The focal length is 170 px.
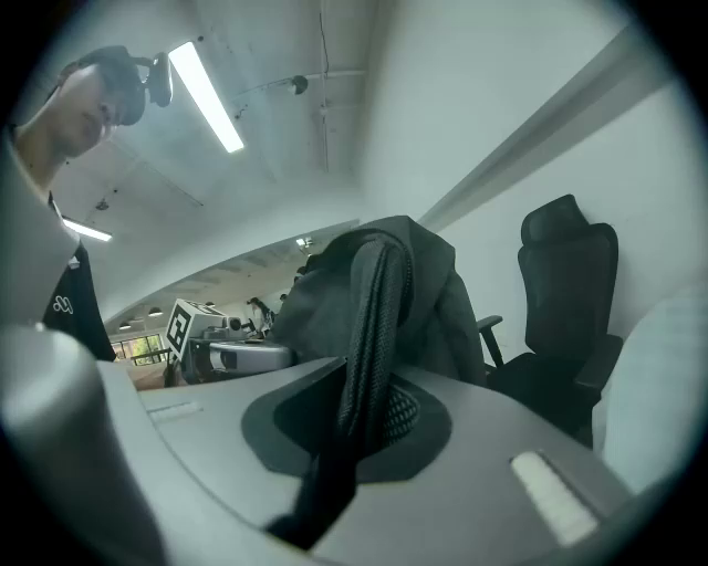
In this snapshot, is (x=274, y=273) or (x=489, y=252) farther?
(x=274, y=273)

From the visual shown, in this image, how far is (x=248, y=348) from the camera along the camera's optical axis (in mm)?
159

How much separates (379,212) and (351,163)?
1327 mm

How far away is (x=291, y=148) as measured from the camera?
82.69 inches

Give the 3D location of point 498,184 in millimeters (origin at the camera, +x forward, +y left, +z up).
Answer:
(749, -876, 593)

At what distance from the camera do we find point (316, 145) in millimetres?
2197

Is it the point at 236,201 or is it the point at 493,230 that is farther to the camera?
the point at 236,201

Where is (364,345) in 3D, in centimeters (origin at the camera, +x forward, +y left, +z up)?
(8.6, -0.5, -3.5)

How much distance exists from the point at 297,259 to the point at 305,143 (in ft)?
9.289

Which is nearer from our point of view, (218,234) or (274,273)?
(218,234)

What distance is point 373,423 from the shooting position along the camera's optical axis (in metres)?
0.077

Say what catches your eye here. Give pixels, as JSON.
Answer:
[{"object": "bag", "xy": [426, 281]}, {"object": "chair", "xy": [568, 297]}]

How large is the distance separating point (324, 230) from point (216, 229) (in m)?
2.102

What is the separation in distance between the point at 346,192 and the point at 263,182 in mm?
1601

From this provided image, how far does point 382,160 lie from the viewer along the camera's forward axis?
5.568ft

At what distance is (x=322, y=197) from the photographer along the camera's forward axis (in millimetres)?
2749

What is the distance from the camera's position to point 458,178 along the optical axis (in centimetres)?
85.8

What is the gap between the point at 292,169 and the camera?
254.2cm
